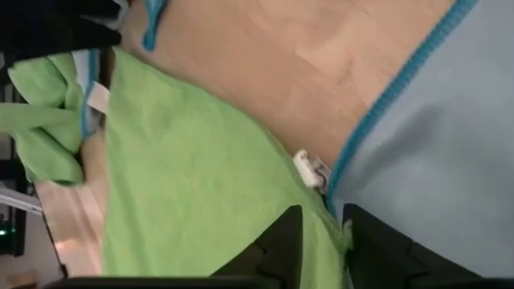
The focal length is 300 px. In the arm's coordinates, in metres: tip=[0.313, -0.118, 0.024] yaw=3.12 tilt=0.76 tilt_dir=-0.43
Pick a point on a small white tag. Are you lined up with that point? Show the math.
Small white tag: at (310, 169)
Going straight down, the gripper lands at: (353, 205)
Offset right in the image ≈ -0.024 m
Offset up in the image ≈ 0.014 m
Image right, in the arm's axes = (cos(yaw), sin(yaw)) = (cos(3.12), sin(3.12)) = (-1.000, 0.022)
Image up, in the arm's axes = (-sin(yaw), cos(yaw)) = (-0.022, -1.000)
Move = offset right × image right + offset up × image up = -0.024 × (-1.000, 0.022) + 0.014 × (-0.022, -1.000) = (0.024, -0.015) m
New position = tip + move = (0.313, -0.118) + (0.024, -0.015) = (0.337, -0.133) m
Distance to move = √(0.024² + (-0.015)²) = 0.028 m
Lined up (within 0.02 m)? 0.028 ≥ 0.02, so no
